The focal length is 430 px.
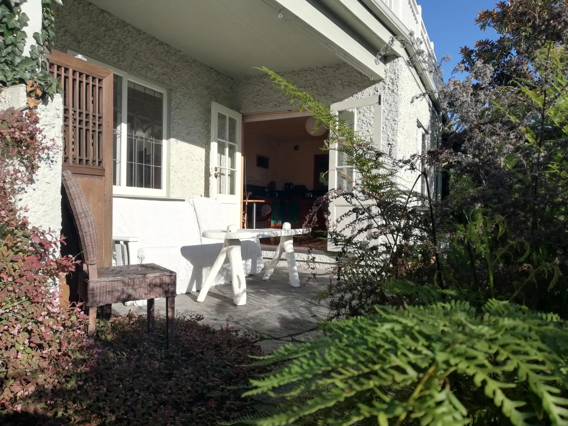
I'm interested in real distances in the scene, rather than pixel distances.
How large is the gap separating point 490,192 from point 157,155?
5.14 m

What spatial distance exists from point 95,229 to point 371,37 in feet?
13.6

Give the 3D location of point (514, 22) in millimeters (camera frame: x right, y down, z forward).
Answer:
(3878, -3202, 7176)

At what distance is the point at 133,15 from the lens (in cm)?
479

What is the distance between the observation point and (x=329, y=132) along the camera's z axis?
165 cm

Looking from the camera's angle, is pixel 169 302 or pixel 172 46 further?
pixel 172 46

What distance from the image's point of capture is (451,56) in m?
4.53

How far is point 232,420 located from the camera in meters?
1.48

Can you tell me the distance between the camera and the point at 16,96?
2.04 meters

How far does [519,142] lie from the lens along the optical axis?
1.24 meters

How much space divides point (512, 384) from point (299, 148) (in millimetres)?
12768

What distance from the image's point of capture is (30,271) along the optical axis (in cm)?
188

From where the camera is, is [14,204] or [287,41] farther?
[287,41]

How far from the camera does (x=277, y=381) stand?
50 cm

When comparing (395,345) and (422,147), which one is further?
(422,147)

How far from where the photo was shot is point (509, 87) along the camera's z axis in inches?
81.9

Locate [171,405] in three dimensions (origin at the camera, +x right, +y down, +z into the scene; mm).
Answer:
(-434, 739, 1638)

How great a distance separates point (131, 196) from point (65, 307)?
3.09 metres

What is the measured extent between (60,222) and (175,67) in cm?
407

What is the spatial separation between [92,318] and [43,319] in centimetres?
24

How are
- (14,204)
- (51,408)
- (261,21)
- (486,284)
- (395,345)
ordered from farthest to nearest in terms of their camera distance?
1. (261,21)
2. (14,204)
3. (51,408)
4. (486,284)
5. (395,345)

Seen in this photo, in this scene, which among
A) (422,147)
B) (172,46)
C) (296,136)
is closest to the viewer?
(172,46)

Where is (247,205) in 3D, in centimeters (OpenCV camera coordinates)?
(-79, -17, 911)
